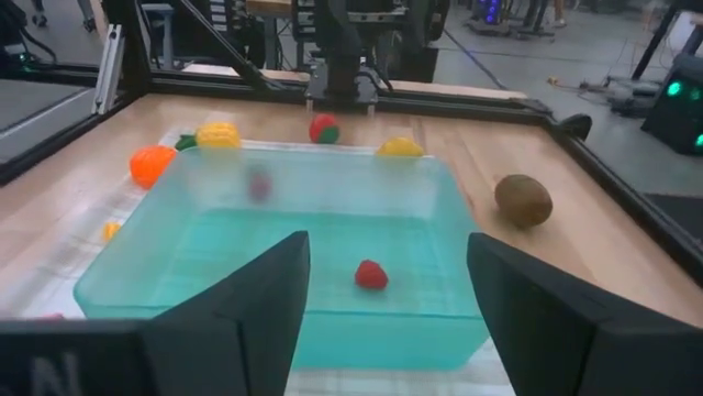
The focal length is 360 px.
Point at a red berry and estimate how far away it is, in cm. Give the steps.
Location: (369, 276)
Opposite edges: (357, 269), (386, 283)
Span in pixels = √((386 − 357)² + (283 − 269)²) = 32 px
Actual span ≈ 2.7 cm
Depth = focal length × actual span / span in pixels = 360 × 2.7 / 32 = 30.4 cm
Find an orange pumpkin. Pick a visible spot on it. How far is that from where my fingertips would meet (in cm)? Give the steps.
Where the fingertips would meet: at (384, 258), depth ≈ 10.9 cm
Orange pumpkin: at (149, 161), depth ≈ 37.5 cm
Ahead = object depth − fingertip depth = 37.5 − 10.9 = 26.6 cm
Right of the fingertips ≈ -22.2 cm
Down from the fingertips ≈ -5.7 cm
Distance = √(ahead² + right² + down²) = √(26.6² + (-22.2)² + (-5.7)²) = 35.1 cm
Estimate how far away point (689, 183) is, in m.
2.312
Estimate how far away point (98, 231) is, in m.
0.323
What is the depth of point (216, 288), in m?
0.070
